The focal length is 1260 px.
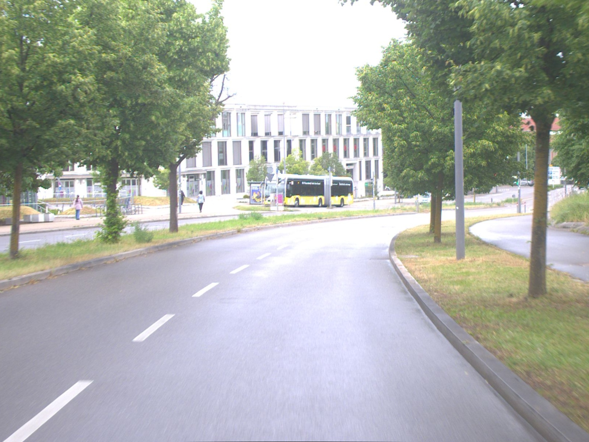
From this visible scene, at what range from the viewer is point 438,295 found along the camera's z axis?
17881mm

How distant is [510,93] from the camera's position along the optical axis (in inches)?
528

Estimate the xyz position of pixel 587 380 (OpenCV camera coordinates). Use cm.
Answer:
(221, 119, 953)

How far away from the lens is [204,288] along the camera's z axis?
20445 millimetres

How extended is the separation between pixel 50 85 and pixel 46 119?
0.82 m

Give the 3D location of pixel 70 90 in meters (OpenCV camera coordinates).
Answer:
(-4.32, -2.51, 24.32)

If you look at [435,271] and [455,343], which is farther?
[435,271]

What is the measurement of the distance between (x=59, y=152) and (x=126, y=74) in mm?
2313

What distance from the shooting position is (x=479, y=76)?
1618cm

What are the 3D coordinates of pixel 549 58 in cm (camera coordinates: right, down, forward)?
(269, -171, 1337)

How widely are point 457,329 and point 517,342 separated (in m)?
1.32

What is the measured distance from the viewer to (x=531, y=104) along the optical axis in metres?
15.0

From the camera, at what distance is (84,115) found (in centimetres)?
2547

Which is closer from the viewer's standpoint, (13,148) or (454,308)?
(454,308)

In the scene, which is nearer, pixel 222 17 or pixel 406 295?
pixel 406 295

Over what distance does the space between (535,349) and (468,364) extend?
899 millimetres

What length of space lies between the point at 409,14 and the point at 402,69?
1738 centimetres

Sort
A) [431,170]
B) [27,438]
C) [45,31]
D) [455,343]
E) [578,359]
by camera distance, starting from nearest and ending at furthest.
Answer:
1. [27,438]
2. [578,359]
3. [455,343]
4. [45,31]
5. [431,170]

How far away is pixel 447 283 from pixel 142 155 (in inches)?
665

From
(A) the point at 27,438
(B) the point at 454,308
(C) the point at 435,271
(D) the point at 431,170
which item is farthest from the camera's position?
(D) the point at 431,170

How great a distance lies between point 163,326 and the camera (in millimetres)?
14644

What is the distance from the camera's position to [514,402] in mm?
9397

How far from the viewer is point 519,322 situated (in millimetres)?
14208
